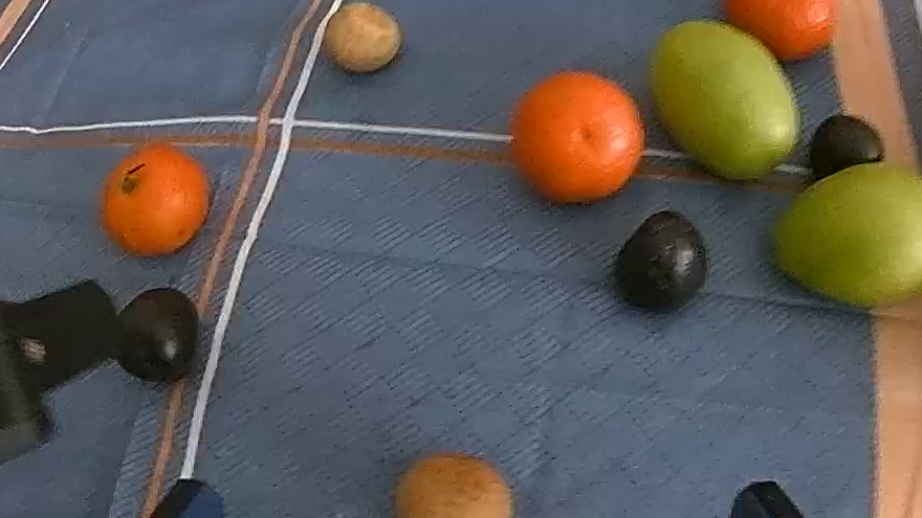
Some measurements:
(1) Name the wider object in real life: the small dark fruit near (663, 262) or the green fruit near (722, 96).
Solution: green fruit
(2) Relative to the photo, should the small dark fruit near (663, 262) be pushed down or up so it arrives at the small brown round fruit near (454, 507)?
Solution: down
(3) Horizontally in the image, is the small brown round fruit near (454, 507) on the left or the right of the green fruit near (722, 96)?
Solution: left
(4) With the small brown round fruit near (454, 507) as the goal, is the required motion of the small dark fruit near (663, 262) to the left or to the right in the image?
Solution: left
